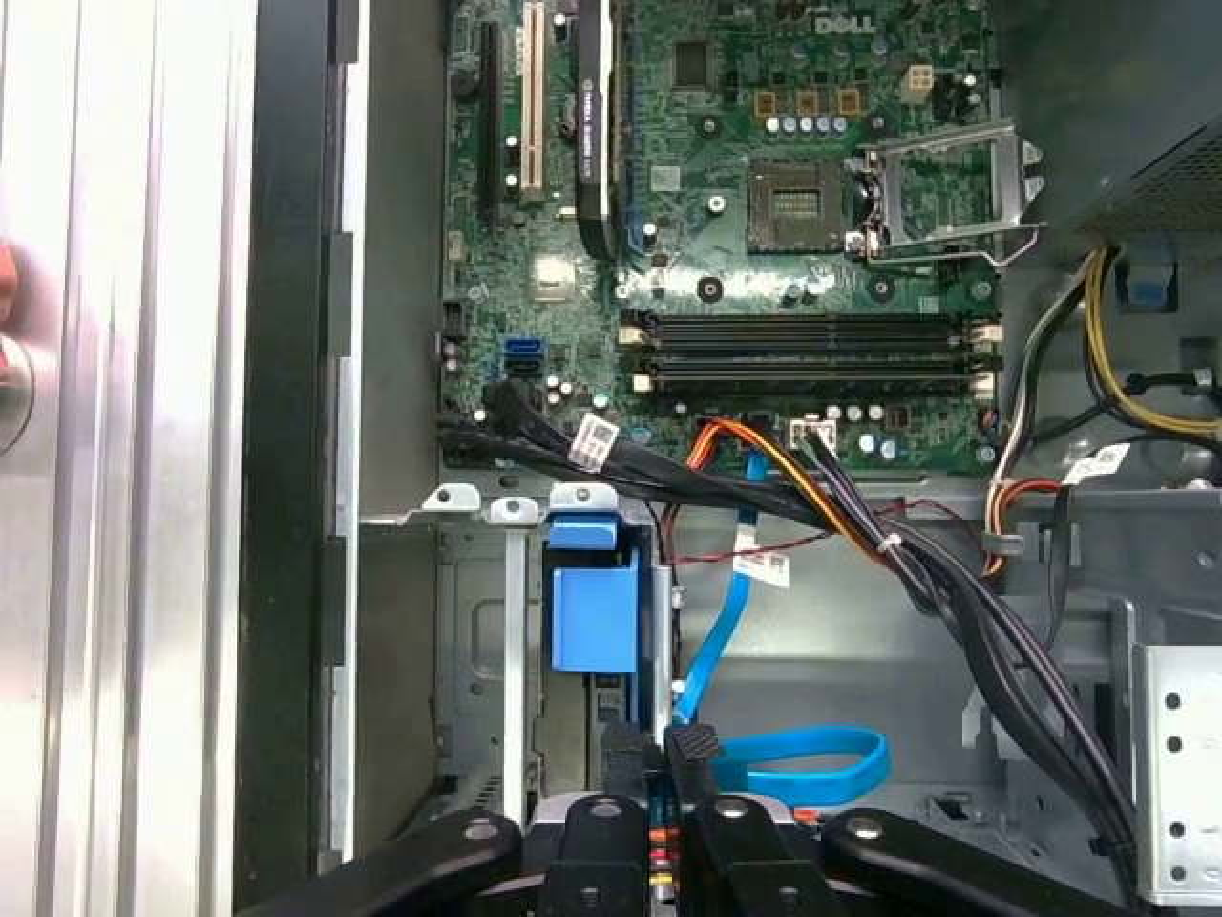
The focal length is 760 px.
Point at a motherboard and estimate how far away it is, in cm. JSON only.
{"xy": [764, 230], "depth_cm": 33.4}
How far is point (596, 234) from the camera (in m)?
0.29
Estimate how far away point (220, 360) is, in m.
0.37
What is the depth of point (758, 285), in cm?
33.5
